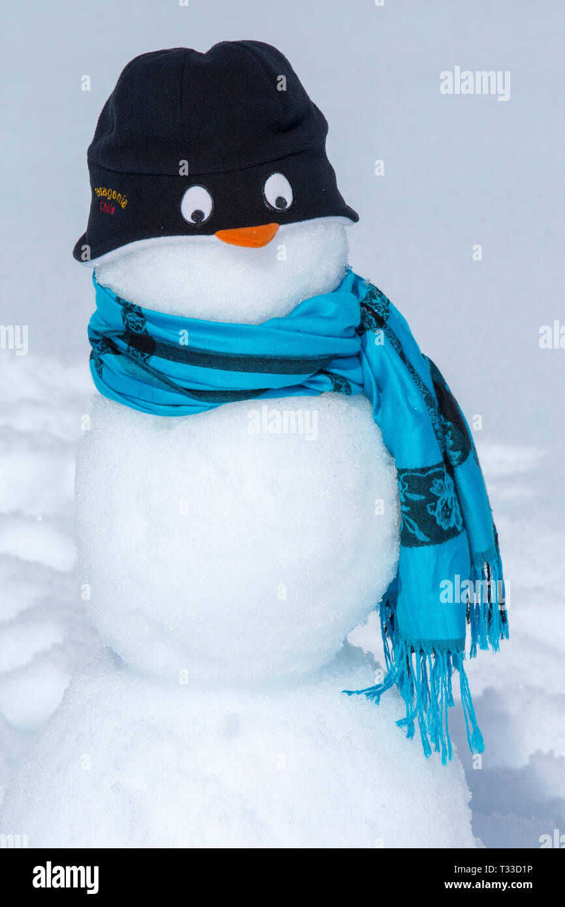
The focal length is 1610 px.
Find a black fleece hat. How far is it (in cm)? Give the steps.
Position in the image: (206, 150)
Edges: (92, 177), (325, 122)
Apparent size = √((325 - 92)² + (177 - 122)²) = 239 px
Physical size ≈ 21.2 cm
Depth = focal length · physical size / apparent size = 1610 · 21.2 / 239 = 142.8 cm
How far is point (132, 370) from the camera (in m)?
1.45
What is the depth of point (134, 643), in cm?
146.9
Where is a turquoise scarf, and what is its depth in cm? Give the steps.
Position in the image: (407, 427)
Edges: (95, 282), (502, 637)
Apparent size = √((502 - 95)² + (637 - 282)²) = 540 px
Physical size ≈ 49.5 cm
Depth = focal length · physical size / apparent size = 1610 · 49.5 / 540 = 147.6 cm
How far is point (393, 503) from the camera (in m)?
1.48
